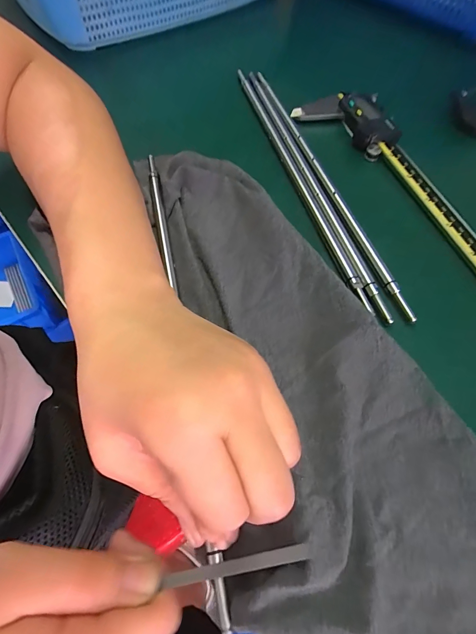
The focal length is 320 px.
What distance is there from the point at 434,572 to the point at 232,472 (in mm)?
103

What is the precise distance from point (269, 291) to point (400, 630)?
0.161 meters

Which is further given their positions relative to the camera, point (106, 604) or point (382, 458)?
point (382, 458)

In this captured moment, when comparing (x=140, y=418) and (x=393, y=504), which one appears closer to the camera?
(x=140, y=418)

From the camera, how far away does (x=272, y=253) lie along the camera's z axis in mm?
202

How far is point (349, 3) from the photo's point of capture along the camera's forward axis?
1.287 feet

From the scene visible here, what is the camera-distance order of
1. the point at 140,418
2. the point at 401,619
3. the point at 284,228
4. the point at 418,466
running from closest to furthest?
the point at 140,418, the point at 401,619, the point at 418,466, the point at 284,228

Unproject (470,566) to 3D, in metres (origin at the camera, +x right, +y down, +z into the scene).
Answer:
(0.097, 0.104, 0.135)

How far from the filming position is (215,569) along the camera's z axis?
131mm

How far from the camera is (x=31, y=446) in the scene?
0.263 meters

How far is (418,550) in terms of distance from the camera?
13.8 centimetres

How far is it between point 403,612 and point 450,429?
3.09 inches

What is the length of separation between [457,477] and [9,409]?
0.305 m

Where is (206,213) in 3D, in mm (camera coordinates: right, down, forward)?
(-22, -71, 222)

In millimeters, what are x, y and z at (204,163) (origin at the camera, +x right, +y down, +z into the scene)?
(-25, -114, 239)

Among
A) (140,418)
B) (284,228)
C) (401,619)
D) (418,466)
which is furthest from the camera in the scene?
(284,228)

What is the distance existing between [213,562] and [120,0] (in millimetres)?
448

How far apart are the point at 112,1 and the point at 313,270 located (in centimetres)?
33.3

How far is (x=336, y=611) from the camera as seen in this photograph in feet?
0.405

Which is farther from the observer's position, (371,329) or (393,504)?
(371,329)

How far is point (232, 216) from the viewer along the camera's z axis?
0.220 metres

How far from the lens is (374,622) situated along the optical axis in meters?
0.122

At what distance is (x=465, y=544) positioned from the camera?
0.452 feet
